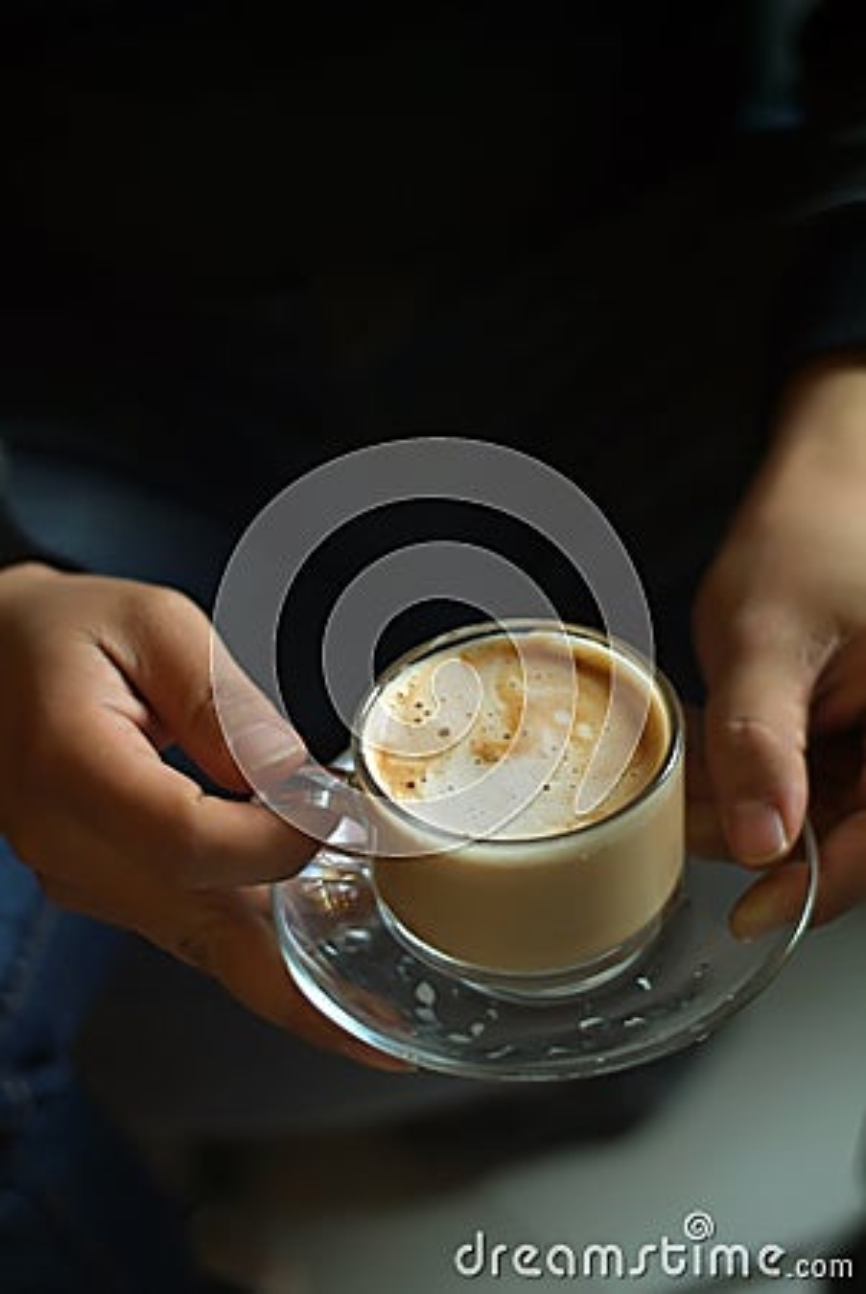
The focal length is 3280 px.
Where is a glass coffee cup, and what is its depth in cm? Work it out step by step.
Position in the image: (516, 803)
Opposite edges: (484, 625), (550, 993)
Span in pixels = sqrt((550 - 484)^2 + (993 - 625)^2) = 374 px
Actual span: about 9.5 cm
Distance from the camera = focal length * actual span / span in pixels = 3280 * 9.5 / 374 = 83.3 cm
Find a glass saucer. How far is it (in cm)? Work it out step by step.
Position in the image: (527, 1025)
Opposite edges: (292, 973), (769, 979)
Span in pixels = sqrt((769 - 292)^2 + (979 - 973)^2) = 477 px
Actual span: about 12.4 cm
Distance from the camera = focal length * actual span / span in pixels = 3280 * 12.4 / 477 = 85.3 cm
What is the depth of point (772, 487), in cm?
93.5
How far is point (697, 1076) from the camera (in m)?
0.992
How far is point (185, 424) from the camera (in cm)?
102.0
